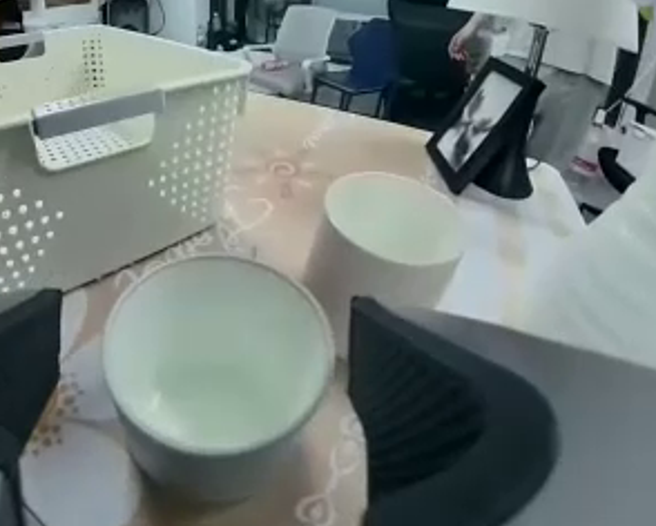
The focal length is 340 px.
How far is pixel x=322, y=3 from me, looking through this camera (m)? About 2.220 m.
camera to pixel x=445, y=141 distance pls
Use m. Its depth is about 0.451 m.
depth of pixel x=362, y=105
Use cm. 243.0 cm or so.
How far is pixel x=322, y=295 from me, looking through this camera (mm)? Pixel x=322, y=295 sits about 203 mm away.
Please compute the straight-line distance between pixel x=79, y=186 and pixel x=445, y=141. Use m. Best guess: 0.439 m.
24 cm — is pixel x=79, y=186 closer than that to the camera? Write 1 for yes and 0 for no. 1
